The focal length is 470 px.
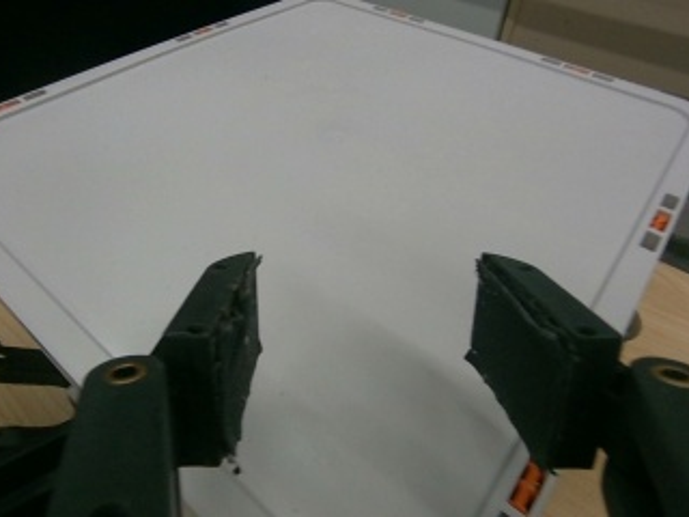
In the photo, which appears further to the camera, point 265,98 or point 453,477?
point 265,98

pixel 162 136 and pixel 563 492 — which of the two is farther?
pixel 563 492

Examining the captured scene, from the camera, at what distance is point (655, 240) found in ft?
0.51

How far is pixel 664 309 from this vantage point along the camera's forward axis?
358 mm

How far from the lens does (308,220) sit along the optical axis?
15.5 centimetres

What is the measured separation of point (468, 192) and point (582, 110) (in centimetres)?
8.6

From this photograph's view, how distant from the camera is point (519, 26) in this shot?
4.315 feet

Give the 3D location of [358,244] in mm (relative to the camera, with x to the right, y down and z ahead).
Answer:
(4, -4, 149)

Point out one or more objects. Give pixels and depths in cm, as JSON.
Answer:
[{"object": "bare white shelf", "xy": [324, 184], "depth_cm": 16.9}]

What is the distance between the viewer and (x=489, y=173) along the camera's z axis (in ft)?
0.58

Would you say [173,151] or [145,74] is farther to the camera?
[145,74]

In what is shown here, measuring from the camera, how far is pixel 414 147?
0.615 feet

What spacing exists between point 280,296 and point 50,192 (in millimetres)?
95

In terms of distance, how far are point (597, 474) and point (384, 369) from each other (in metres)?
0.22

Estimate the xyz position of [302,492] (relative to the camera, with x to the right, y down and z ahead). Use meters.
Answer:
(-0.009, 0.049, 0.097)

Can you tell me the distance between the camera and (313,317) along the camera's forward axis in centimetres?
12.8

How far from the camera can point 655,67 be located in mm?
1173
